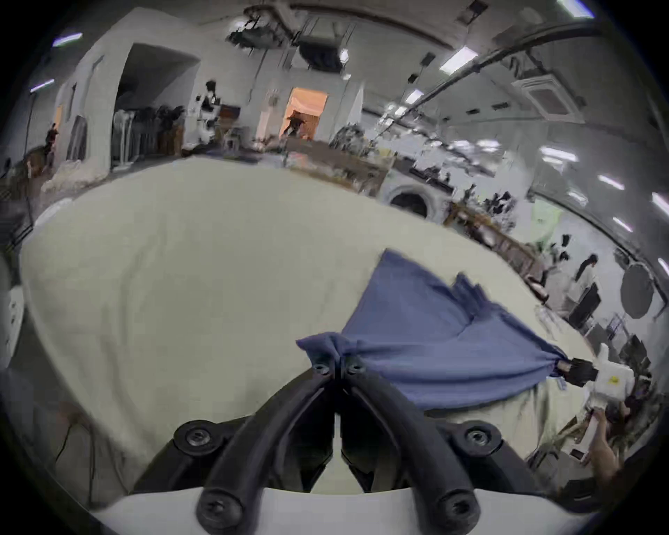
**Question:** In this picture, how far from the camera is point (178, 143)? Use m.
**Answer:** 2.839

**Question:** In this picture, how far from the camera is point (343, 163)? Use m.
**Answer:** 1.499

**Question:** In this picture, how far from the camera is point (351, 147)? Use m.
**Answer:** 1.478

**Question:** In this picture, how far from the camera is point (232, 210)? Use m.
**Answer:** 0.408

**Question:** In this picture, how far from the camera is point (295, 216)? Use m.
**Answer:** 0.486

